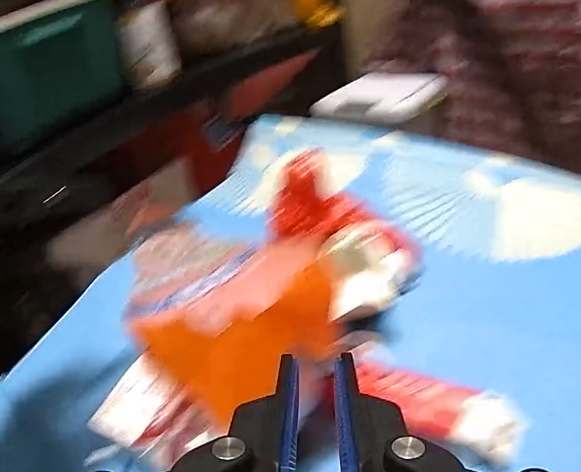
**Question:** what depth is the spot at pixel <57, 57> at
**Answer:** 41.8 cm.

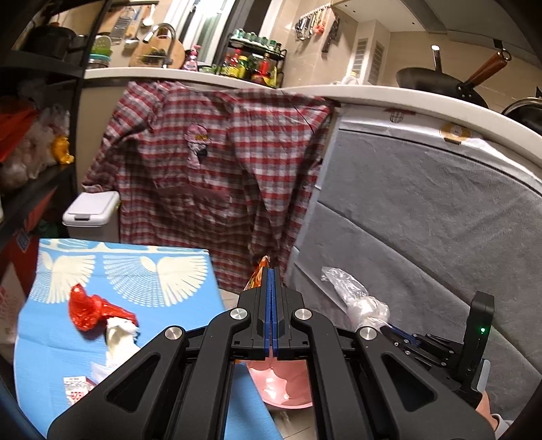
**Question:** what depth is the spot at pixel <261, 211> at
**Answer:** 61.1 cm.

